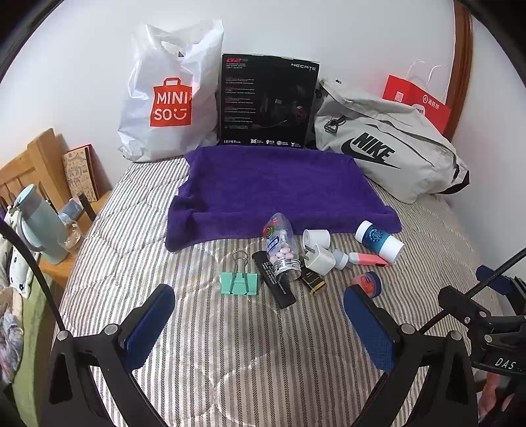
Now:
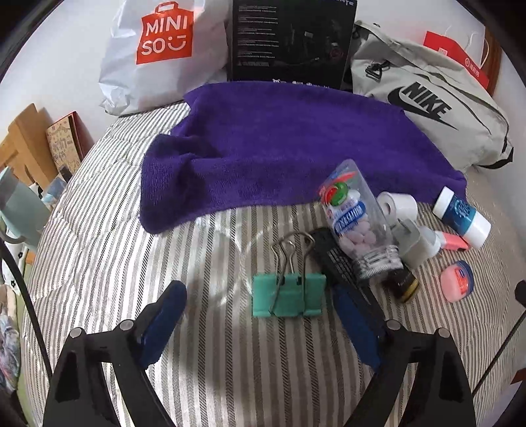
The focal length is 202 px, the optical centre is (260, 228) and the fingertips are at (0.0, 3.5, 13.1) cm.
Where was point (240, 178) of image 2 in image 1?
[219, 223]
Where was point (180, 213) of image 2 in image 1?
[186, 242]
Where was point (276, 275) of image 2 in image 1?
[232, 272]
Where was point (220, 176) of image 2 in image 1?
[208, 222]
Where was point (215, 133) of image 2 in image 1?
[205, 190]
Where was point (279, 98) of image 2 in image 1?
[253, 159]
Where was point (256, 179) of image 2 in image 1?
[228, 224]
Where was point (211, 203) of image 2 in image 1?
[203, 237]
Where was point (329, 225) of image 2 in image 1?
[265, 249]
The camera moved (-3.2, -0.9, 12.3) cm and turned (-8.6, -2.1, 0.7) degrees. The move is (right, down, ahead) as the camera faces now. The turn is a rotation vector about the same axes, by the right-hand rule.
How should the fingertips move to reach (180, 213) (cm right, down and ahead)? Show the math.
In image 1: (186, 242)
Lens distortion: too large to triangulate
Depth by eye ~ 14.2 cm
Right of the camera ~ -5.9 cm
Down from the camera ~ -1.1 cm
Offset = (right, down, depth) - fingertips = (-5.9, -1.1, 14.2) - (0.0, 3.5, 13.1) = (-5.9, -4.6, 1.1) cm
Would the fingertips close on that exact spot? no
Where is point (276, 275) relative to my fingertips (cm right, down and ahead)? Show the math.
In image 1: (232, 272)
Lens distortion: small
Without the rotation = (232, 272) rotated by (8.6, 2.1, -0.7) degrees = (240, 241)
Disparity in x = 240 - 276 = -36 px
Pixels from centre = 240 - 260 = -20 px
Depth = (focal length * move right - pixels from centre * move ahead) / disparity = (202 * (-3.2) - (-20) * 12.3) / (-36) = (-646.4 - (-246)) / (-36) = -400.4 / (-36) = 11.1 cm
Right of the camera = (x - centre x) * depth / focal length = (276 - 260) * 11.1 / 202 = 0.9 cm
Down from the camera = (y - centre y) * depth / focal length = (275 - 228) * 11.1 / 202 = 2.6 cm
Offset = (right, down, depth) - fingertips = (0.9, 2.6, 11.1) - (0.0, 3.5, 13.1) = (0.9, -0.9, -2.0) cm
Would the fingertips close on that exact spot? maybe
